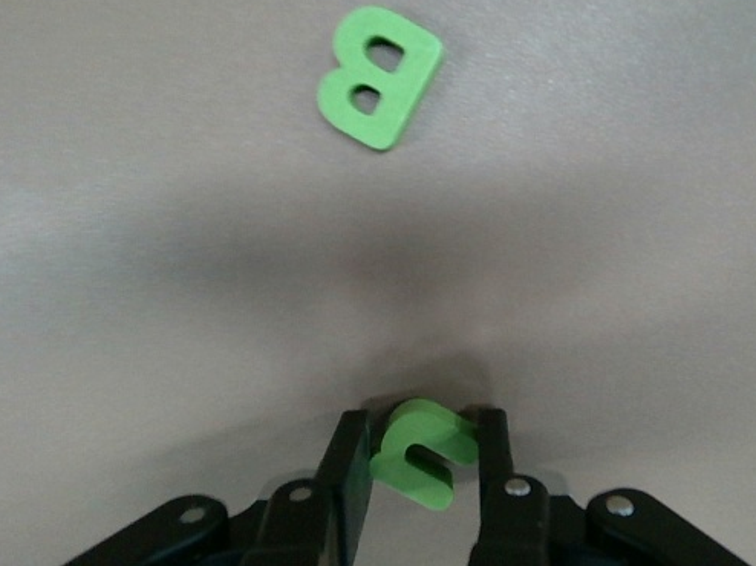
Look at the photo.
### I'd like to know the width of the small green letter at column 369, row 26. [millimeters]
22 mm, roughly.

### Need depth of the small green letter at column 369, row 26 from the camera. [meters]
Around 0.139 m.

